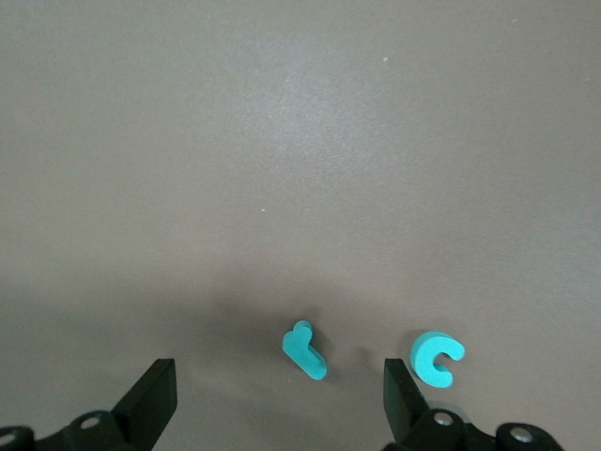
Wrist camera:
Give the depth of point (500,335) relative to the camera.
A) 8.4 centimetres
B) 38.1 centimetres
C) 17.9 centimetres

C

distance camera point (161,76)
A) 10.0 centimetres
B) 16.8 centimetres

B

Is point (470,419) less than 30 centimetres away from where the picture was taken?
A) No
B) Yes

B

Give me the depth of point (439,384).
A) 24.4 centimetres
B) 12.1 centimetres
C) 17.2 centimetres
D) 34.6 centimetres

C

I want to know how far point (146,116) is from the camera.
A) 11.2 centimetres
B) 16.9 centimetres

B

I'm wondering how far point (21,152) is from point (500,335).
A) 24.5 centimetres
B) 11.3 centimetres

A

